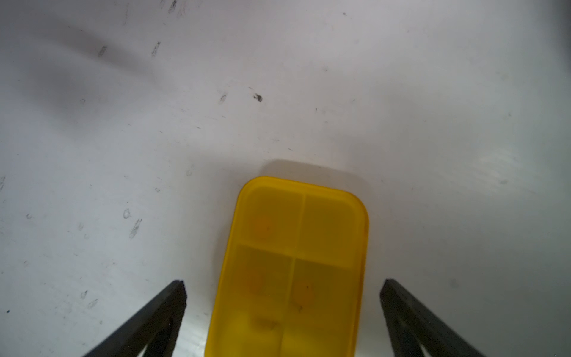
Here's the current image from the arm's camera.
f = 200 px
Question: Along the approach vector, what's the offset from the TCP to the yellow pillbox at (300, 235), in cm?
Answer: 1.8

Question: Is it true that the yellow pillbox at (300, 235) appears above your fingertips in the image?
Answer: Yes.

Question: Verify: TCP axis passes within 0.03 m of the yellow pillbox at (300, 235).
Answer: Yes.

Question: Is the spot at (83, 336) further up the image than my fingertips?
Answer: No.

